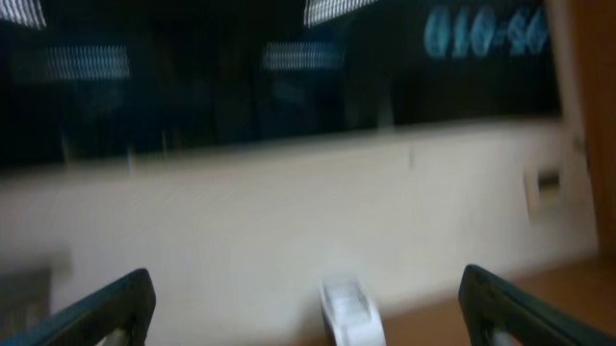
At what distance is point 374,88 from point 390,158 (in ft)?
0.540

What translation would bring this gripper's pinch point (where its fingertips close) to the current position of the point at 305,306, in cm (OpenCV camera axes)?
(-0.6, 24.9, 57.1)

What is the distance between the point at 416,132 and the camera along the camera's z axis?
752 mm

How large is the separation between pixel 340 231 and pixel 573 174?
2.373ft

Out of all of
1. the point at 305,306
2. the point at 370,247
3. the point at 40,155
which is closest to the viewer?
the point at 40,155

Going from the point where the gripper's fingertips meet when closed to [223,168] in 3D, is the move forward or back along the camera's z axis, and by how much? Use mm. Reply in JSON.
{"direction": "forward", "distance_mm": 532}

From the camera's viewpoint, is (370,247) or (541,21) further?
(541,21)

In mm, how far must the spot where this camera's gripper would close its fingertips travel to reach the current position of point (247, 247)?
569

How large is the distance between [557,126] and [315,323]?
852mm

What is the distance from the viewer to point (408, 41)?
2.460 ft

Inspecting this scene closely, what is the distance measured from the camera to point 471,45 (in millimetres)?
801

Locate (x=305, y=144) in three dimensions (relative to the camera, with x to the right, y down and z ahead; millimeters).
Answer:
(-7, -63, 674)

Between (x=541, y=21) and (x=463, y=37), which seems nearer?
(x=463, y=37)

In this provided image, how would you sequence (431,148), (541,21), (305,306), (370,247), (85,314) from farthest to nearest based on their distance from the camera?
(541,21)
(431,148)
(370,247)
(305,306)
(85,314)

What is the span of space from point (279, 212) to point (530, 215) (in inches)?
27.16

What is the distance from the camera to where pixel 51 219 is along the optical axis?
545mm

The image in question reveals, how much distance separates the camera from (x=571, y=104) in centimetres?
89.1

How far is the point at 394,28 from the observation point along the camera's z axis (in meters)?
0.739

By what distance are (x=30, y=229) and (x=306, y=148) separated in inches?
20.49

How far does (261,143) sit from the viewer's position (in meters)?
0.649

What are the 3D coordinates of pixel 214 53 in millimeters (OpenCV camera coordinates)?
(-191, -242, 625)

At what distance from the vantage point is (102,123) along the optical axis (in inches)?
22.43

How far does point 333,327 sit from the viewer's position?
1.832 ft

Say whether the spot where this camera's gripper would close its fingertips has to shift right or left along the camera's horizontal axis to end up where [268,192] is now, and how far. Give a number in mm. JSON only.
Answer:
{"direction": "left", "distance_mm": 84}

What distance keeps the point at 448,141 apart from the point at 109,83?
74.9cm

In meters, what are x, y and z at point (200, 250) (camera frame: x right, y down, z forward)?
(-0.213, 0.151, 0.613)
